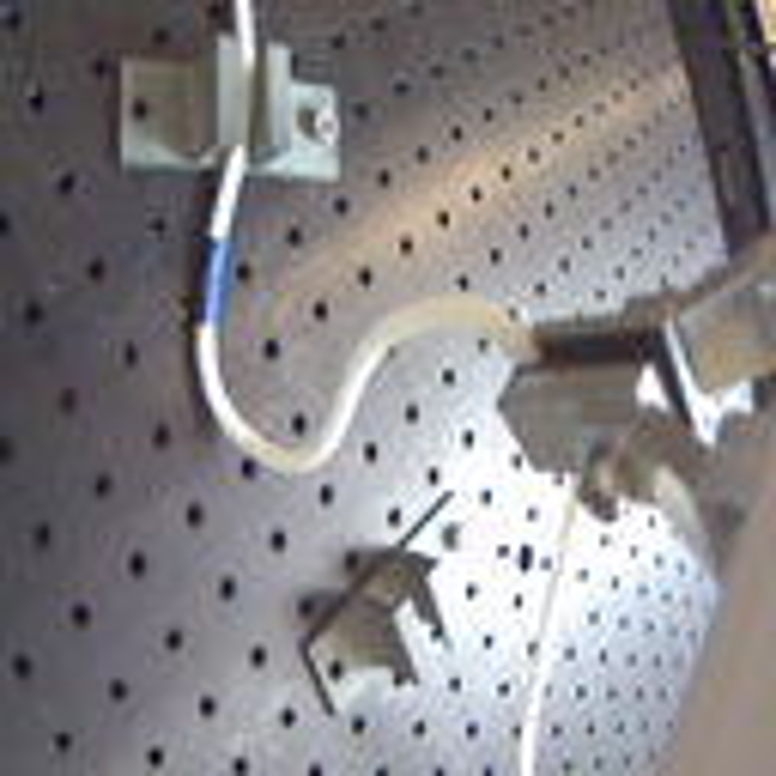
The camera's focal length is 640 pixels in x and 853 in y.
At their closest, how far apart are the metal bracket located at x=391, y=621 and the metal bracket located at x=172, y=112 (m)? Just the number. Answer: 0.12
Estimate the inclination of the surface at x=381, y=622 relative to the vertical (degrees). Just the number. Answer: 1
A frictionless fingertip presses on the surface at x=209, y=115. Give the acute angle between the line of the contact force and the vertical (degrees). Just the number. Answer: 85
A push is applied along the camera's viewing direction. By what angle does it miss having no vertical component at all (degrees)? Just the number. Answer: 54
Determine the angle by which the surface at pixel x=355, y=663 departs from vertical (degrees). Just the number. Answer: 88
